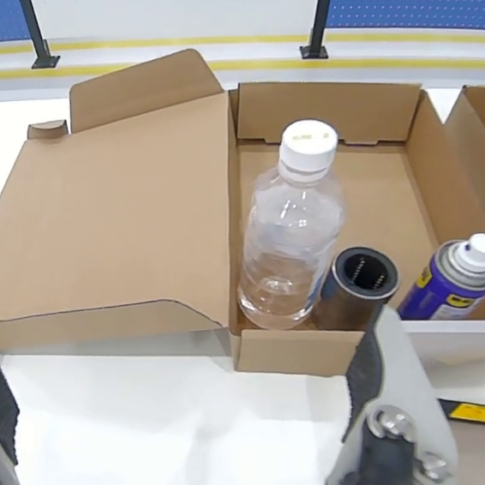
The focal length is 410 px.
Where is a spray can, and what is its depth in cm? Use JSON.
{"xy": [461, 273], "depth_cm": 27.3}
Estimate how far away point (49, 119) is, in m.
0.558
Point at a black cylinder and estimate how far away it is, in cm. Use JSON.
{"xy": [369, 267], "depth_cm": 32.5}
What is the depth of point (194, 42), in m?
2.193
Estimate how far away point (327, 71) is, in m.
2.049
